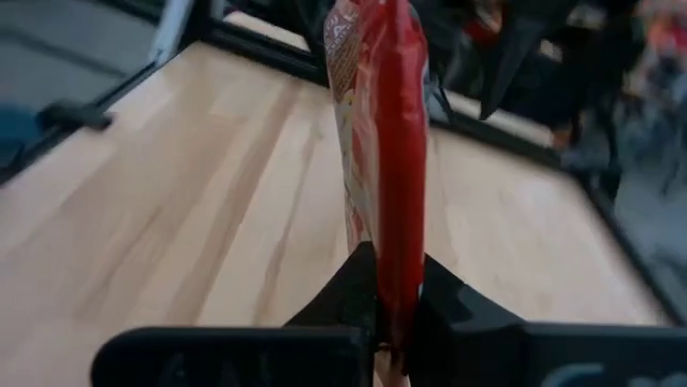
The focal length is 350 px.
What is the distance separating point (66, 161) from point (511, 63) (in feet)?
1.220

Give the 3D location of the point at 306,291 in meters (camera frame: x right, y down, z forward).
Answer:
(-0.033, 0.083, 0.300)

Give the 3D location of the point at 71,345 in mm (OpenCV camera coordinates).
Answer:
(-172, 94, 217)

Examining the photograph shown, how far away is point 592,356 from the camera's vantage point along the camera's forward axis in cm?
3.5

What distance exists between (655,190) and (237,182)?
13.088 feet

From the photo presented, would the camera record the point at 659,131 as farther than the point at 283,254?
Yes

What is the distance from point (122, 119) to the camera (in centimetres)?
37.8

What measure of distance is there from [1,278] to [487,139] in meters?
0.647

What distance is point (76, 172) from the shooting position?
1.018ft

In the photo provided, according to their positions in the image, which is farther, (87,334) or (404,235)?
(87,334)

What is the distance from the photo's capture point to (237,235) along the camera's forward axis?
31.9 centimetres

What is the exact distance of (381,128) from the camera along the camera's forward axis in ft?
0.231

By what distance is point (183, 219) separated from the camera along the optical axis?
1.022ft

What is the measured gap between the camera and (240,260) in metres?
0.301

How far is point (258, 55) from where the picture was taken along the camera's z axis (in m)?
0.569

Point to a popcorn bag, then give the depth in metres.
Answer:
(378,152), 0.072 metres

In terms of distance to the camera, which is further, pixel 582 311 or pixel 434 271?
pixel 582 311

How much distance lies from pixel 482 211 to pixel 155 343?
1.608 ft
